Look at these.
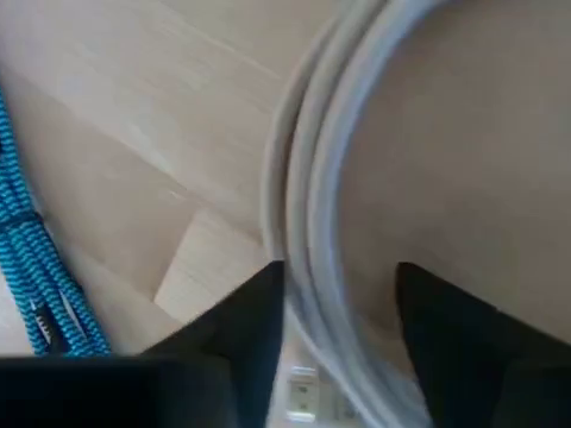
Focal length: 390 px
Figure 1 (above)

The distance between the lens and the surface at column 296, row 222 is 10 cm.
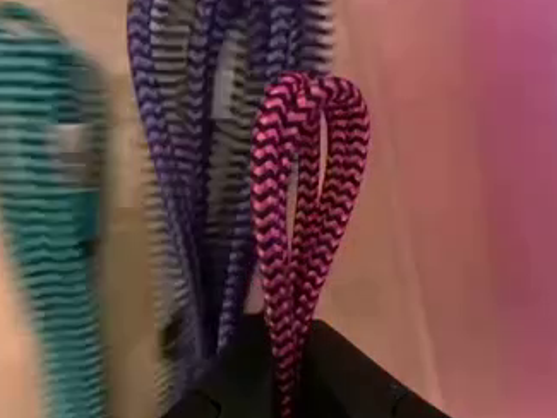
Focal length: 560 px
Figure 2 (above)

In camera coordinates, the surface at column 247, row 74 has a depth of 10 cm.
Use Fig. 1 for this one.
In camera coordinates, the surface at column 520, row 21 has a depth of 8 cm.
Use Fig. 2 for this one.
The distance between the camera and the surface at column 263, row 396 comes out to 7 cm.
